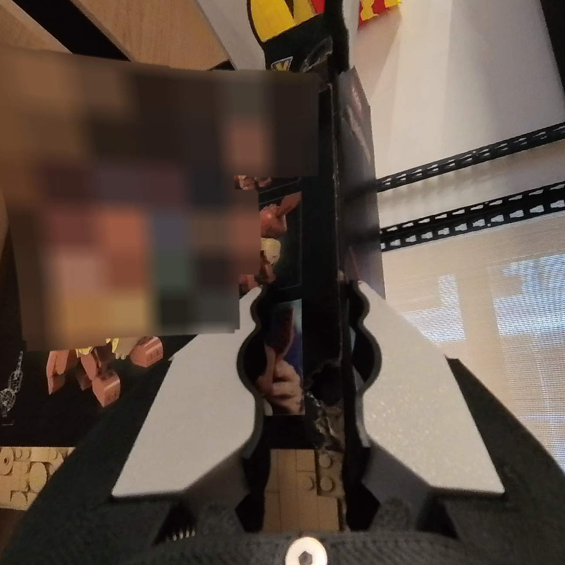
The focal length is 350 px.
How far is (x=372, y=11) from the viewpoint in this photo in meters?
0.882

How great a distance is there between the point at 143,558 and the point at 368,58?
104.6 cm

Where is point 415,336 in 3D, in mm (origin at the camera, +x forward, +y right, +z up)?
(98, 40, -17)

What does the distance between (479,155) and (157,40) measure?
0.552 m

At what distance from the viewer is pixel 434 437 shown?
0.067m

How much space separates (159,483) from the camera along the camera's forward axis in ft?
0.207

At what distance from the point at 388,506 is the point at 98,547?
4.7 centimetres

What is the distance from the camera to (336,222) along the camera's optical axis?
150 millimetres

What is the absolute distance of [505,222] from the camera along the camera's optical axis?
593mm

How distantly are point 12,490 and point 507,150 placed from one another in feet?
2.583

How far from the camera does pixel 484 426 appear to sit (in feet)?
0.224

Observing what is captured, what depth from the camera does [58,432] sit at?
7.68 inches

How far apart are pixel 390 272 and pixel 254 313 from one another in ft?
1.972

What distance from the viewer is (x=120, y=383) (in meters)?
0.183

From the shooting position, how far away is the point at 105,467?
0.219 ft

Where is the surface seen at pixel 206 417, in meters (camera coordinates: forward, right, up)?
(0.076, -0.016, -0.031)

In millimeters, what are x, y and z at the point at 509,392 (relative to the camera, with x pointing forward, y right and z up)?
(506, 363, -179)
